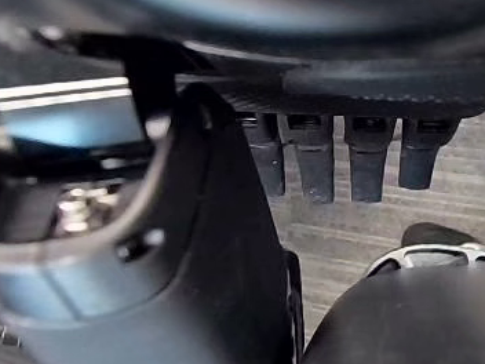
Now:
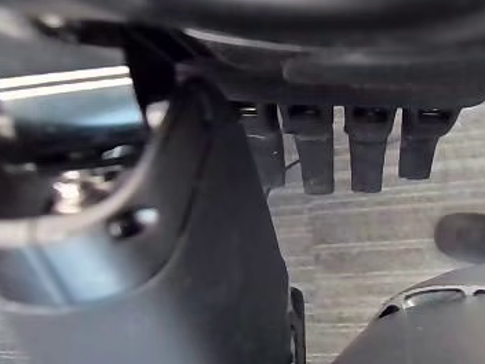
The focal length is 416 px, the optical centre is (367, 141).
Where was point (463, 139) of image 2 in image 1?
[449, 154]
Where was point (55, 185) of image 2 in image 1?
moved
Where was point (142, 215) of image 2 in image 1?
moved
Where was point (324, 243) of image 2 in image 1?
[300, 222]
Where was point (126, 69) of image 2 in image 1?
moved
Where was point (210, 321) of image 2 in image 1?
on the gripper
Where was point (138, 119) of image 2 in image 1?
moved
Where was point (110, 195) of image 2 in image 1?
moved
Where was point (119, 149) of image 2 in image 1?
moved
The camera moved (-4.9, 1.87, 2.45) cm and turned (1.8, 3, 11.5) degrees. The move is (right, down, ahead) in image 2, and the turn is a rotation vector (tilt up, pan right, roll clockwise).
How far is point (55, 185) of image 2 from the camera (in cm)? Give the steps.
Match in image 1: it moved, so can't triangulate
Depth: about 5.3 cm
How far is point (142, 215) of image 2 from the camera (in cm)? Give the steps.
Match in image 1: it moved, so can't triangulate
Depth: about 5.3 cm
